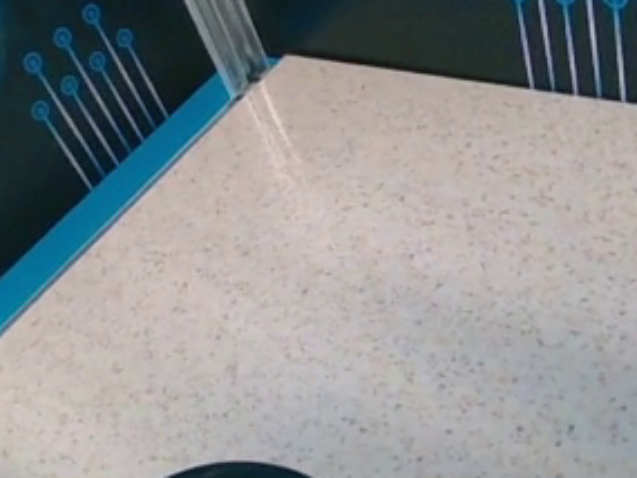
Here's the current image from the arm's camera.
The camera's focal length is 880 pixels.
Question: How far is point x=16, y=318 away from point x=510, y=400, in centimetres? No need to be exact. Reply in plain English.
Answer: They're about 41 cm apart.

Question: Determine whether point x=510, y=400 is located at a distance greater than 20 cm from the camera.
Answer: yes

Question: Order point x=318, y=130 and point x=580, y=282 by distance to the camera: which is closest? Reply in plain English.
Answer: Point x=580, y=282.

Question: Compare point x=591, y=170 with point x=191, y=5: which one is closer to the camera? Reply in plain English.
Answer: The closer one is point x=591, y=170.

Question: Is point x=12, y=450 further away from the camera than point x=16, y=318?
Answer: no

